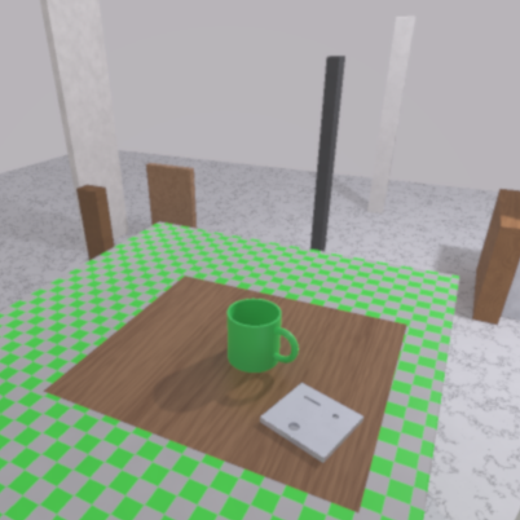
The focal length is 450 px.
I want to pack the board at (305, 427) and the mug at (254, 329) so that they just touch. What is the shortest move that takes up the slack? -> 3.2 cm
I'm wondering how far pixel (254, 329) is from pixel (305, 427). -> 14.5 cm
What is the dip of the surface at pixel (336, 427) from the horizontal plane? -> 0 degrees
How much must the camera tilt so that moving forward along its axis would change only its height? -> 65 degrees
